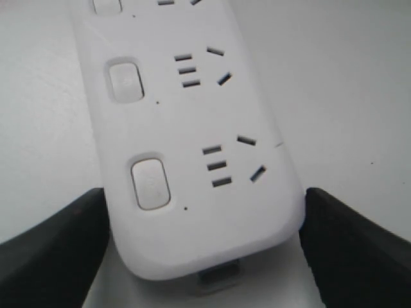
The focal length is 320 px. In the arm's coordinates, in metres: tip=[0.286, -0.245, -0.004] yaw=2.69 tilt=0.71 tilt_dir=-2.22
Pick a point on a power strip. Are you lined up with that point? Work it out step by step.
Power strip: at (192, 121)
Where the gripper would land, going straight down: (208, 224)
Error right in the picture ≈ -0.010 m
Error up in the picture ≈ 0.032 m
Picture right, in the arm's axes = (cos(yaw), sin(yaw)) = (cos(2.69), sin(2.69)) = (-0.900, 0.436)
Picture up, in the arm's axes = (-sin(yaw), cos(yaw)) = (-0.436, -0.900)
Move = error right · picture right + error up · picture up = -0.010 · (-0.900, 0.436) + 0.032 · (-0.436, -0.900) = (-0.005, -0.033) m
Goal = tip + move = (0.286, -0.245) + (-0.005, -0.033) = (0.281, -0.278) m
Length of the move = √((-0.005)² + (-0.033)²) = 0.033 m
Lined up (within 0.02 m)? 0.033 ≥ 0.02, so no
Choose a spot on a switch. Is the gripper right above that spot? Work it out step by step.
Switch: at (150, 183)
Where the gripper would land, going straight down: (208, 224)
Error right in the picture ≈ -0.023 m
Error up in the picture ≈ 0.010 m
Picture right, in the arm's axes = (cos(yaw), sin(yaw)) = (cos(2.69), sin(2.69)) = (-0.900, 0.436)
Picture up, in the arm's axes = (-sin(yaw), cos(yaw)) = (-0.436, -0.900)
Move = error right · picture right + error up · picture up = -0.023 · (-0.900, 0.436) + 0.010 · (-0.436, -0.900) = (0.016, -0.019) m
Goal = tip + move = (0.286, -0.245) + (0.016, -0.019) = (0.302, -0.264) m
Length of the move = √(0.016² + (-0.019)²) = 0.025 m
Lined up (within 0.02 m)? 0.025 ≥ 0.02, so no
